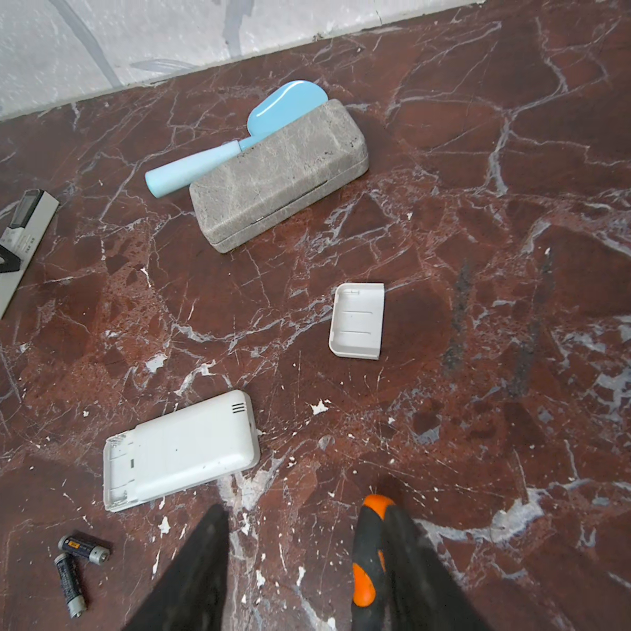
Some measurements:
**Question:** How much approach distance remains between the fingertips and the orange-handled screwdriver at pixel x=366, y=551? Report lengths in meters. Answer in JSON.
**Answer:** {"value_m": 0.063}

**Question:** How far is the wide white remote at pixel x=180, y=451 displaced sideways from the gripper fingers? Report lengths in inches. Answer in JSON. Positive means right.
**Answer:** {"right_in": -3.4}

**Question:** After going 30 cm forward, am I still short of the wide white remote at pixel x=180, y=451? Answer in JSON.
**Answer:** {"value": false}

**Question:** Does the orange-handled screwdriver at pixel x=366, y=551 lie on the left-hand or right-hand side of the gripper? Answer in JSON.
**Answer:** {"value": "right"}

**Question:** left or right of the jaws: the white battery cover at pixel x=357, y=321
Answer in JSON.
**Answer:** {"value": "right"}

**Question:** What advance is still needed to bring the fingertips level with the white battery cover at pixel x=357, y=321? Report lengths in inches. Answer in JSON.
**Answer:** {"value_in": 7.1}

